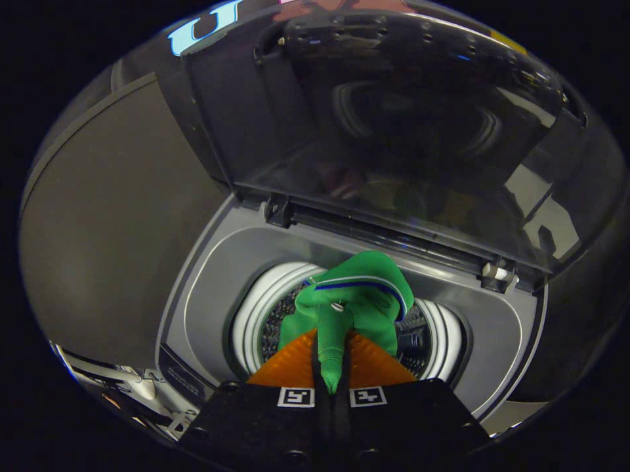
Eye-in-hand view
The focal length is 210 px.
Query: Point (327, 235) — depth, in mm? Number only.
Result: 233
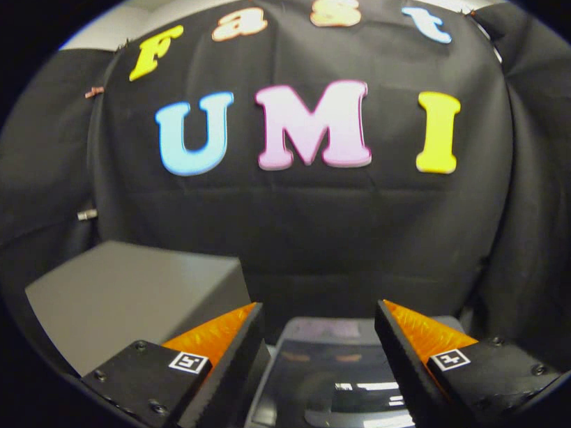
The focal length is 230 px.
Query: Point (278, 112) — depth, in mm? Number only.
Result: 699
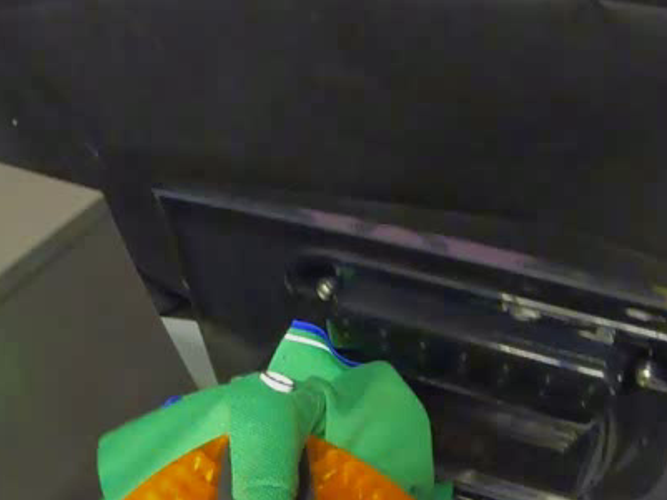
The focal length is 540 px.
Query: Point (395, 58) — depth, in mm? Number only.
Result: 680
